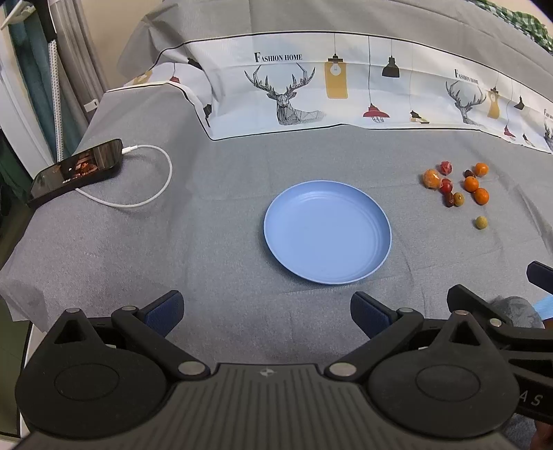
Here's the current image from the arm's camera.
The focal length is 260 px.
* **point (398, 330) observed depth:** 78 mm
* **point (242, 15) distance to camera:** 492 mm
* **camera-to-point (376, 347) distance:** 69 mm
* **distance from camera to point (269, 108):** 623 mm
* **true distance point (242, 15) to point (376, 347):** 735 mm
